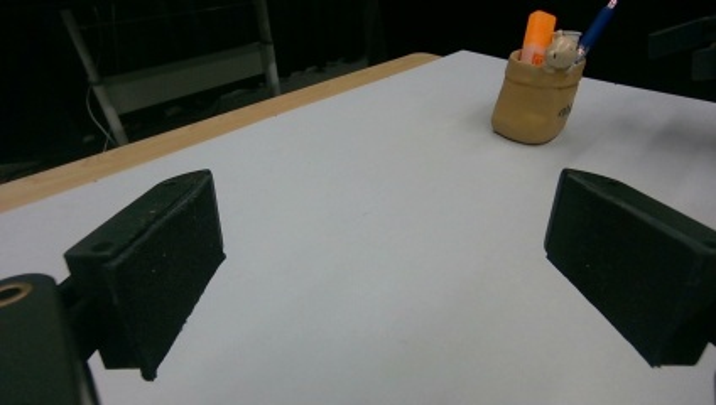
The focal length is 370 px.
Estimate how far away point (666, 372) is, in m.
0.187
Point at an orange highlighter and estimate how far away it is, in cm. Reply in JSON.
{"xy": [542, 21], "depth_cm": 37.2}
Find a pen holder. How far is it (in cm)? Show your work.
Pixel: (537, 91)
Opposite edges: (522, 143), (545, 68)
Size in pixels = sqrt((545 - 522)**2 + (143 - 68)**2) = 78 px
True size ~ 7.3 cm
Depth = focal length * true size / size in pixels = 370 * 7.3 / 78 = 34.6 cm
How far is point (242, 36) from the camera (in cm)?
203.8
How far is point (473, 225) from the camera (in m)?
0.282
